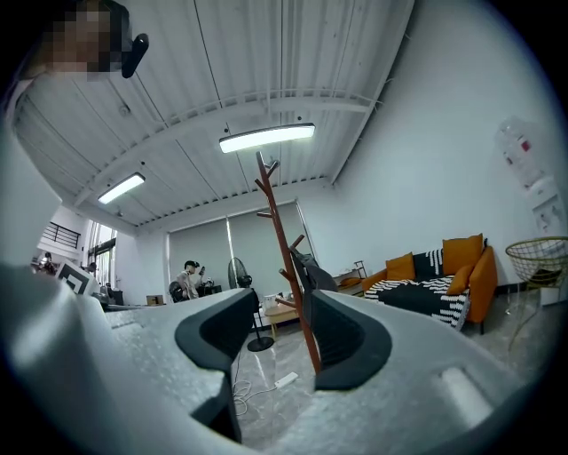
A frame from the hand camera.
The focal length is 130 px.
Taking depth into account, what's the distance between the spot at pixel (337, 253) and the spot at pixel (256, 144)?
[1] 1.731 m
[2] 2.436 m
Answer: [2] 2.436 m
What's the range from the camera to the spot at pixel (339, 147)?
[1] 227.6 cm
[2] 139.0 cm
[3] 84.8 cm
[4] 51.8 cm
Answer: [1] 227.6 cm
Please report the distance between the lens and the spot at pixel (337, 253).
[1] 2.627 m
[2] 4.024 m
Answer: [1] 2.627 m
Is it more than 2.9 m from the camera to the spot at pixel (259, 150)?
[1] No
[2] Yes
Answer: [1] No
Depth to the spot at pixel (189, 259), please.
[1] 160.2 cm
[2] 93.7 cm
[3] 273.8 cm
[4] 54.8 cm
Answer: [3] 273.8 cm
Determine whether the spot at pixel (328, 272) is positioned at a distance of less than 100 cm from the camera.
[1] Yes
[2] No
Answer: [2] No
